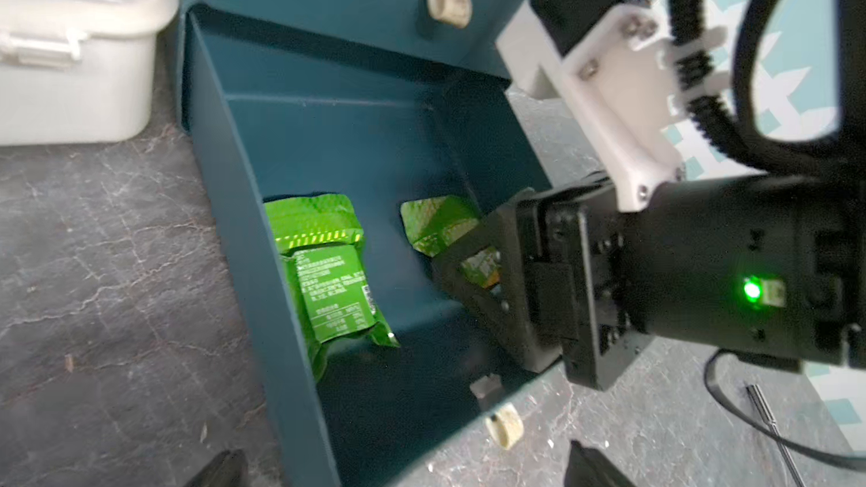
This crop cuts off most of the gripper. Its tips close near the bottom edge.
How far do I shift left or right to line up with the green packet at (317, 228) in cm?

left: 4.2 cm

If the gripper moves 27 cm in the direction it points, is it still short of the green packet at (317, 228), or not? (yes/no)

no

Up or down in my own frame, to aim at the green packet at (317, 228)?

up

